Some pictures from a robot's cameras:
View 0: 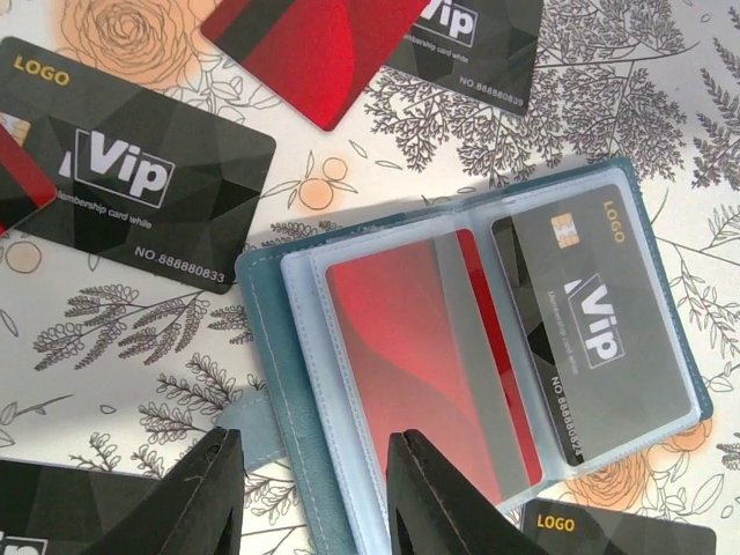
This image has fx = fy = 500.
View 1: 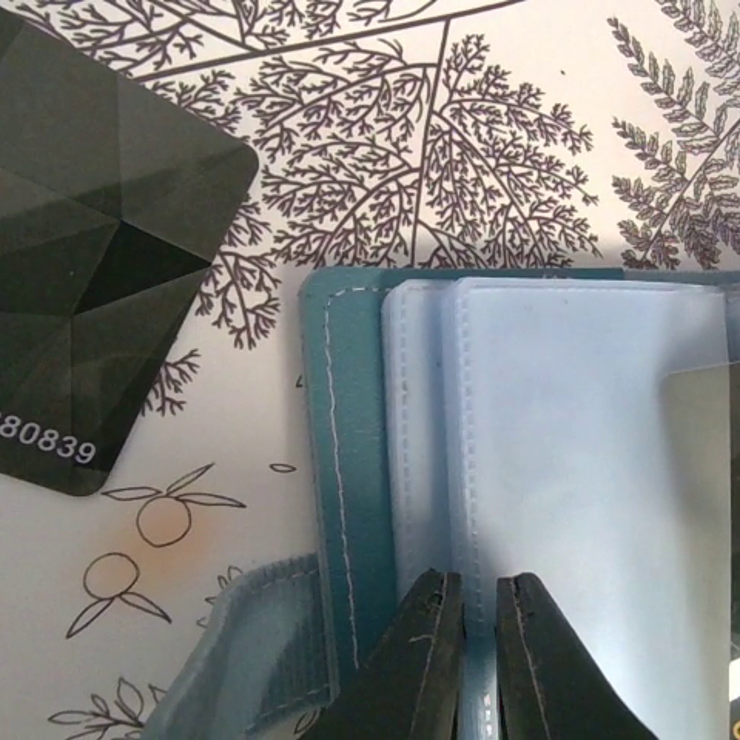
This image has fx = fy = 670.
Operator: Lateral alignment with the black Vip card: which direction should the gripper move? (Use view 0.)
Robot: left
